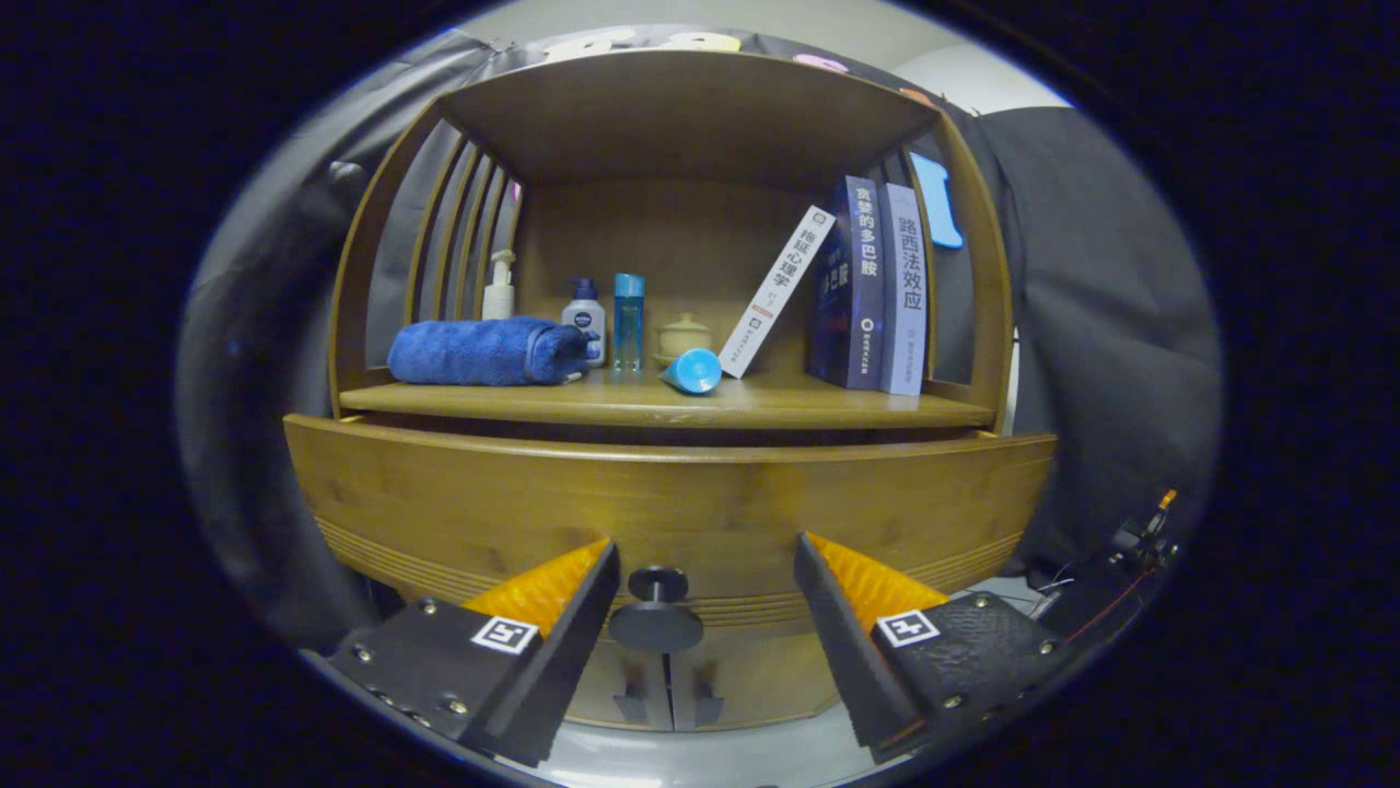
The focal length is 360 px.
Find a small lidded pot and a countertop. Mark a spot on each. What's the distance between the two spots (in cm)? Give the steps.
Small lidded pot: pixel (685, 335), depth ≈ 43.0 cm
Countertop: pixel (657, 406), depth ≈ 19.9 cm
Gap across the image ≈ 10.1 cm
Depth gap = 43.0 − 19.9 = 23.1 cm
Total distance = √(gap across the image² + depth gap²) = √(10.1² + 23.1²) = 25.2 cm
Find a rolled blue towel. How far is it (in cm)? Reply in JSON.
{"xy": [488, 351], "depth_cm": 23.6}
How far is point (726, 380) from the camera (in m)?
0.365
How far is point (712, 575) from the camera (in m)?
0.150
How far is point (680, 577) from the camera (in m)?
0.143
